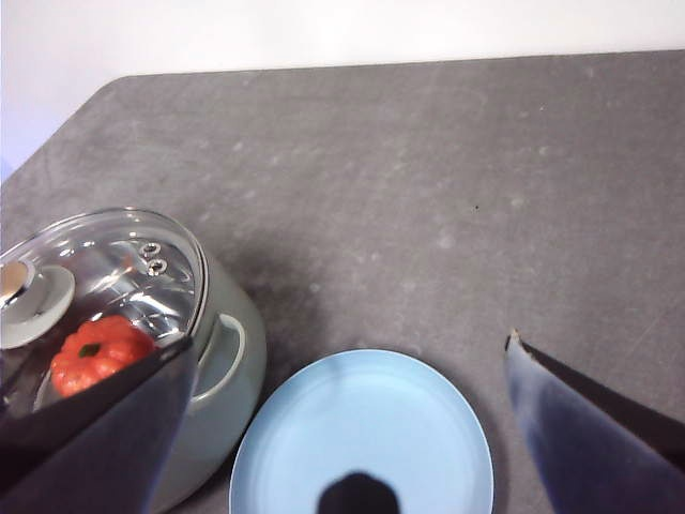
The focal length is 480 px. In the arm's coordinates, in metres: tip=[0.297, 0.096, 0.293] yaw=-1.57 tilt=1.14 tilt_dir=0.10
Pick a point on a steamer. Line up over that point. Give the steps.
Steamer: pixel (219, 369)
Spot straight below the gripper: below the picture
Error right in the picture ≈ -0.132 m
Error up in the picture ≈ 0.106 m
Picture right, in the arm's axes = (cos(yaw), sin(yaw)) = (cos(-1.57), sin(-1.57)) = (0.001, -1.000)
Picture up, in the arm's axes = (-sin(yaw), cos(yaw)) = (1.000, 0.001)
Move = error right × picture right + error up × picture up = -0.132 × (0.001, -1.000) + 0.106 × (1.000, 0.001) = (0.106, 0.132) m
Target = tip + move = (0.297, 0.096) + (0.106, 0.132) = (0.403, 0.228) m
Distance to move = √(0.106² + 0.132²) = 0.169 m
Lined up before the move (within 0.02 m)? 0.169 ≥ 0.02, so no
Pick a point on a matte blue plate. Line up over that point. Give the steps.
Matte blue plate: pixel (364, 439)
Spot straight below the gripper: below the picture
Error right in the picture ≈ -0.044 m
Error up in the picture ≈ 0.086 m
Picture right, in the arm's axes = (cos(yaw), sin(yaw)) = (cos(-1.57), sin(-1.57)) = (0.001, -1.000)
Picture up, in the arm's axes = (-sin(yaw), cos(yaw)) = (1.000, 0.001)
Move = error right × picture right + error up × picture up = -0.044 × (0.001, -1.000) + 0.086 × (1.000, 0.001) = (0.086, 0.044) m
Target = tip + move = (0.297, 0.096) + (0.086, 0.044) = (0.383, 0.140) m
Distance to move = √(0.086² + 0.044²) = 0.097 m
Lined up before the move (within 0.02 m)? 0.097 ≥ 0.02, so no
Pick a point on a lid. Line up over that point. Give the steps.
Lid: pixel (102, 269)
Spot straight below the gripper: below the picture
Error right in the picture ≈ -0.271 m
Error up in the picture ≈ 0.226 m
Picture right, in the arm's axes = (cos(yaw), sin(yaw)) = (cos(-1.57), sin(-1.57)) = (0.001, -1.000)
Picture up, in the arm's axes = (-sin(yaw), cos(yaw)) = (1.000, 0.001)
Move = error right × picture right + error up × picture up = -0.271 × (0.001, -1.000) + 0.226 × (1.000, 0.001) = (0.226, 0.271) m
Target = tip + move = (0.297, 0.096) + (0.226, 0.271) = (0.523, 0.367) m
Distance to move = √(0.226² + 0.271²) = 0.353 m
Lined up before the move (within 0.02 m)? 0.353 ≥ 0.02, so no
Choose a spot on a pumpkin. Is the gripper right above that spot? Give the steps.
Pumpkin: pixel (100, 354)
Spot straight below the gripper: below the picture
Error right in the picture ≈ -0.237 m
Error up in the picture ≈ 0.132 m
Picture right, in the arm's axes = (cos(yaw), sin(yaw)) = (cos(-1.57), sin(-1.57)) = (0.001, -1.000)
Picture up, in the arm's axes = (-sin(yaw), cos(yaw)) = (1.000, 0.001)
Move = error right × picture right + error up × picture up = -0.237 × (0.001, -1.000) + 0.132 × (1.000, 0.001) = (0.132, 0.237) m
Target = tip + move = (0.297, 0.096) + (0.132, 0.237) = (0.429, 0.333) m
Distance to move = √(0.132² + 0.237²) = 0.271 m
Lined up (within 0.02 m)? 0.271 ≥ 0.02, so no
